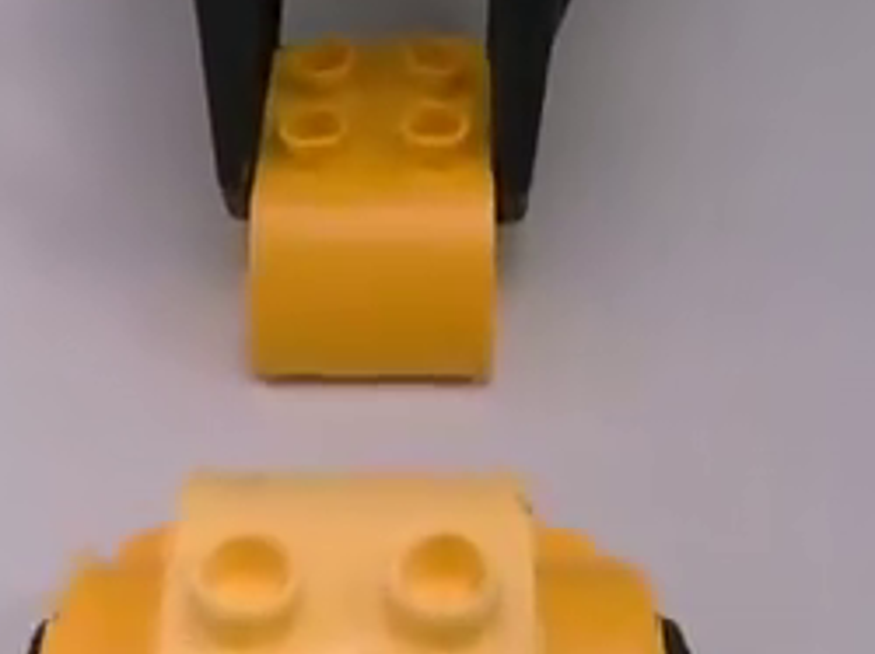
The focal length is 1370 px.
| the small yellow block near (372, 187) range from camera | 17.6 centimetres |
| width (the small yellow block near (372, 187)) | 3.0 centimetres |
